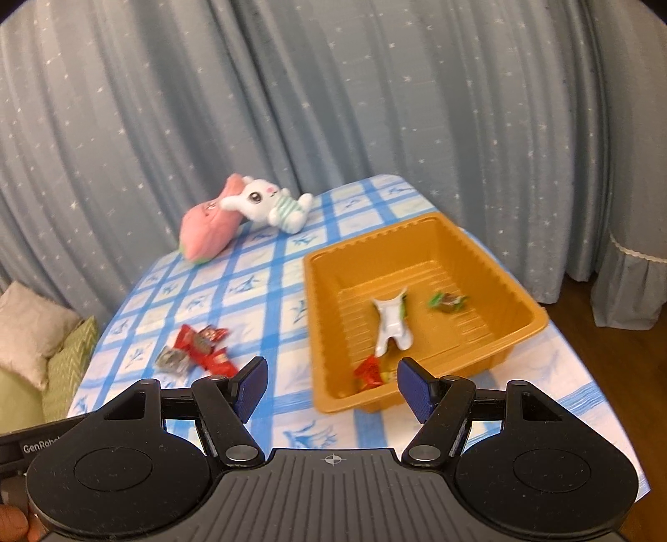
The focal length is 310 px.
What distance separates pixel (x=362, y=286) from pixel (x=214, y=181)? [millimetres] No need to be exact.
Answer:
713 mm
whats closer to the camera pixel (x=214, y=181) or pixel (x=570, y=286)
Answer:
Pixel (x=214, y=181)
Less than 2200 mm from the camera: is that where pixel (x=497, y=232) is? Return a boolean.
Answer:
True
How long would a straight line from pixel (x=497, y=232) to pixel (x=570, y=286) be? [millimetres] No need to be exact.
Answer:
549 mm
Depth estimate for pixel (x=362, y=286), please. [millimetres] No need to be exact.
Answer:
465 mm
